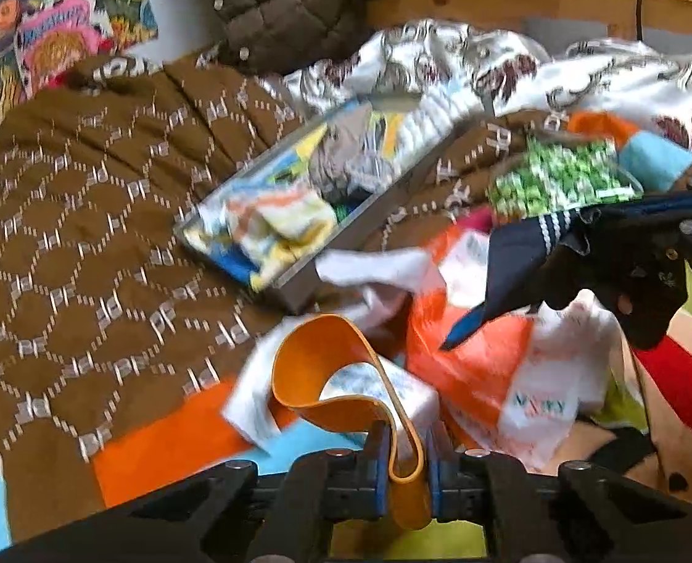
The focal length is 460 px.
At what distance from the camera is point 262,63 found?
0.881 m

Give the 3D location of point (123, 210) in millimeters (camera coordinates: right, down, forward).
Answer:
(-298, -98, 559)

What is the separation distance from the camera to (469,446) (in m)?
0.276

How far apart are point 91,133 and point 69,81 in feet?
0.781

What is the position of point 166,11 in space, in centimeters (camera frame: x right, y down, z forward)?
(-49.7, -71.7, 100.6)

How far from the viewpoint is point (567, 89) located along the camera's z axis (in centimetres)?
46.3

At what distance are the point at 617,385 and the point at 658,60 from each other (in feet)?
1.336

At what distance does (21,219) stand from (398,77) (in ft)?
1.942

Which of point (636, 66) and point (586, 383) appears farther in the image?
point (636, 66)

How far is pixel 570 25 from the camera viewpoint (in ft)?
1.772

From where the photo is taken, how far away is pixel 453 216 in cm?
43.6

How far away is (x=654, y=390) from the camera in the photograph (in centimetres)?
24.5

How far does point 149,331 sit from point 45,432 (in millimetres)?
147

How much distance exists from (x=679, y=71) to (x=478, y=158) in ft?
0.865

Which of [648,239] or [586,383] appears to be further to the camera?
[586,383]

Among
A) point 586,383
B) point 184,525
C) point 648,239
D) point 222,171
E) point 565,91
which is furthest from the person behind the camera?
point 222,171

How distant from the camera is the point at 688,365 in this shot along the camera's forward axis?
0.243 metres

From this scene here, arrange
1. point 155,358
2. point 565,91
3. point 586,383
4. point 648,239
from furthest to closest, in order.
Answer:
point 565,91, point 155,358, point 586,383, point 648,239

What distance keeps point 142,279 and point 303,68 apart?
59.4 centimetres

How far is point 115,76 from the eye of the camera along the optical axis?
67.9cm

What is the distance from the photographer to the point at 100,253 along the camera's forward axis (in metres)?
0.505

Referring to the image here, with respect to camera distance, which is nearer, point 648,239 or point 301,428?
point 648,239

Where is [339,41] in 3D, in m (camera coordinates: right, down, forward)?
(-0.026, -0.477, 0.829)
